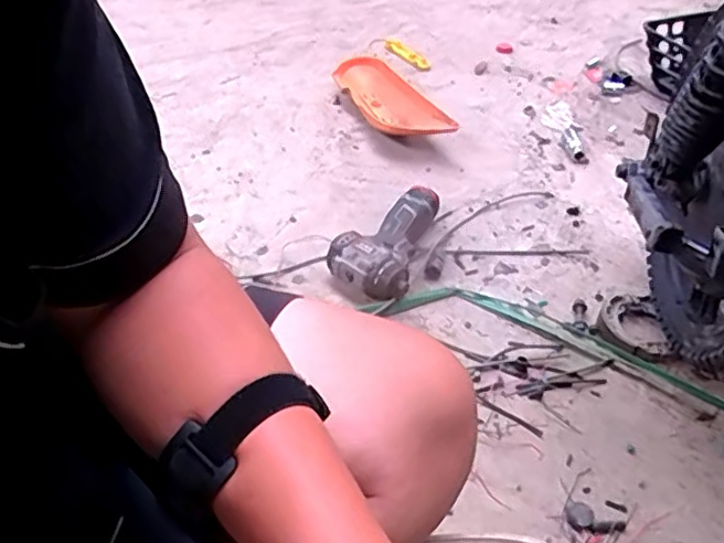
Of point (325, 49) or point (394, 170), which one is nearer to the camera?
point (394, 170)

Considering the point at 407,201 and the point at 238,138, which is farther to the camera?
the point at 238,138

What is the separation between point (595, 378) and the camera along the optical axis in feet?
2.603

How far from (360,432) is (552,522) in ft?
1.088

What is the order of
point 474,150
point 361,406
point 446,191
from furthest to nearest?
1. point 474,150
2. point 446,191
3. point 361,406

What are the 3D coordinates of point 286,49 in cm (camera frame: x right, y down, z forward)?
(-17.0, -50.0, 150.9)

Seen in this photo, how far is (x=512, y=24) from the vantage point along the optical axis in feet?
5.440

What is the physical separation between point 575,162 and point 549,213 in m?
0.160

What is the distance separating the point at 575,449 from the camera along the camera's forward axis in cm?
71.5

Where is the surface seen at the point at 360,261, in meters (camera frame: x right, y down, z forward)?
(-0.002, -0.013, 0.861)

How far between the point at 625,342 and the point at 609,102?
67.7cm

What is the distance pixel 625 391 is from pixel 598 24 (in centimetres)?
115.4

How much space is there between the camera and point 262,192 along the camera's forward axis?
106.8 centimetres

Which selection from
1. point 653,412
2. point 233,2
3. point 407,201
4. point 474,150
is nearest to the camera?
point 653,412

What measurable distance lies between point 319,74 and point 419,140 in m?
0.329

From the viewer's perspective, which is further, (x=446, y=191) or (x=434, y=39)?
(x=434, y=39)

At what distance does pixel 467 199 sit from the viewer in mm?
1065

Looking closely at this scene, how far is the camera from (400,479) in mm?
425

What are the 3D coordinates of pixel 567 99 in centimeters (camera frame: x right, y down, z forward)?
(40.8, -34.1, 133.2)

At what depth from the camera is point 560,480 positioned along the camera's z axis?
68.7 cm

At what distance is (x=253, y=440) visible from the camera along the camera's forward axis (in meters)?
0.336

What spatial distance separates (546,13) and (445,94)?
0.542 m

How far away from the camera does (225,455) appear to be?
33.6 cm
